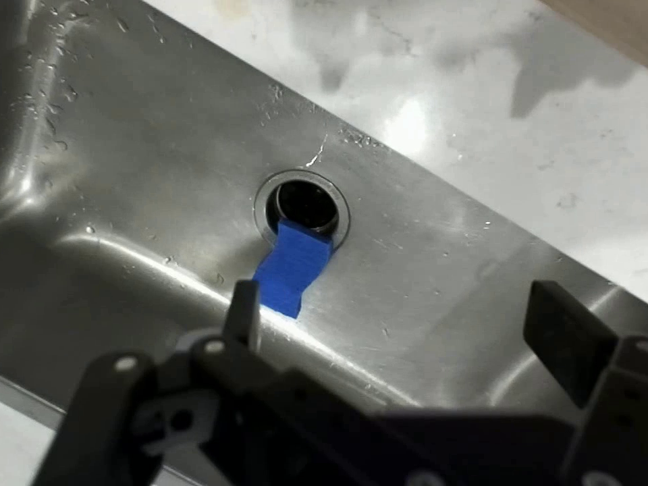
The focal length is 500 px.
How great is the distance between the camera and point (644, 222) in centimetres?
27.6

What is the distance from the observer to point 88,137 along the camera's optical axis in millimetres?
582

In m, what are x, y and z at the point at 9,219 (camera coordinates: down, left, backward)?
(-0.030, 0.388, -0.592)

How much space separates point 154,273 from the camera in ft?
2.14

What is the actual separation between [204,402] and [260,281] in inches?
20.20

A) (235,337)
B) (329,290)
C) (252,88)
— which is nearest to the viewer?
(235,337)

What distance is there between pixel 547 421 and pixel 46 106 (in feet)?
2.06

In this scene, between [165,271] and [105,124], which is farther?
[165,271]

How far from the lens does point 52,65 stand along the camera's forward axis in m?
0.54

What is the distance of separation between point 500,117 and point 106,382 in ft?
0.76

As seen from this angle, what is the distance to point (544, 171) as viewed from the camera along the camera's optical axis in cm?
27.2

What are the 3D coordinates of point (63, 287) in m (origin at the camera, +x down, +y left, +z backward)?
(0.054, 0.314, -0.581)

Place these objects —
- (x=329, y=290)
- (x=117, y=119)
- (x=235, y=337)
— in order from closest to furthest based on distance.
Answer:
(x=235, y=337)
(x=117, y=119)
(x=329, y=290)

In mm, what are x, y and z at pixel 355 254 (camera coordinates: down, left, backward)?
(14, -38, -608)

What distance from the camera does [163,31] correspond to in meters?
0.51

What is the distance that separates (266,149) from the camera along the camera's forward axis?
0.56 m

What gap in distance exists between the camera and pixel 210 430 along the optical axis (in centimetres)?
11.6

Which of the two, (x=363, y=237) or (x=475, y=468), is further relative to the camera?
(x=363, y=237)

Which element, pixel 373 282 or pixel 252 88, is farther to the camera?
pixel 373 282

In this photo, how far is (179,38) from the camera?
51.1 centimetres

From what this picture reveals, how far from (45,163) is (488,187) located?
0.55 metres

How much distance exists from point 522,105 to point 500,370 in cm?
45.9
